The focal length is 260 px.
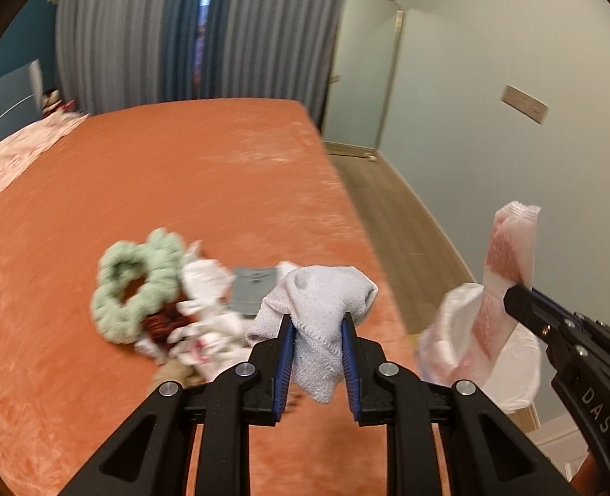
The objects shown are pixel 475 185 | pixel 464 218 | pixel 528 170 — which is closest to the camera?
pixel 528 170

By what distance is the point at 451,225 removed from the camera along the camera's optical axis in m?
1.24

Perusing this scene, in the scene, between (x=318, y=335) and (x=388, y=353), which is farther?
(x=388, y=353)

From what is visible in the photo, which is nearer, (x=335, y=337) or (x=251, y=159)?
(x=335, y=337)

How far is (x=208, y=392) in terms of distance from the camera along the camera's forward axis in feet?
0.22

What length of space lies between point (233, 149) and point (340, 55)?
145.2 cm

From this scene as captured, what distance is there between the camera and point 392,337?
35.6 cm

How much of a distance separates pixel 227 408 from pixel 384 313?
0.36 meters

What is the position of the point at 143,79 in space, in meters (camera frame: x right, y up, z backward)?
(-1.230, 1.265, -1.335)

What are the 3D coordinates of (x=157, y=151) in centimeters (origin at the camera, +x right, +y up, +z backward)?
(-48.0, 31.3, -69.4)

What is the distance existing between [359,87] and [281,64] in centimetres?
62.7

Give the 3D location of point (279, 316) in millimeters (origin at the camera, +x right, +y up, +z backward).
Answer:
(-12, -33, -120)

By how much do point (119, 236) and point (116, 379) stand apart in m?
0.30

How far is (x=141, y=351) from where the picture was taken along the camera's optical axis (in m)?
0.27

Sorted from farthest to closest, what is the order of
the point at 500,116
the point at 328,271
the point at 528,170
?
1. the point at 500,116
2. the point at 528,170
3. the point at 328,271

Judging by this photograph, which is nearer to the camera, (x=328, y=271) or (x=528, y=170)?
(x=328, y=271)

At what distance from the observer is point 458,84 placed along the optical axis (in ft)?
3.35

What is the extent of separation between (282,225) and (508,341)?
536mm

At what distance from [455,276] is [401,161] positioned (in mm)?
933

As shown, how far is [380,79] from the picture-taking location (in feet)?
5.46

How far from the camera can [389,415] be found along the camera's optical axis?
6.2cm

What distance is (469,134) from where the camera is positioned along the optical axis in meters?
1.03

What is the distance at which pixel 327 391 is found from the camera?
0.349ft
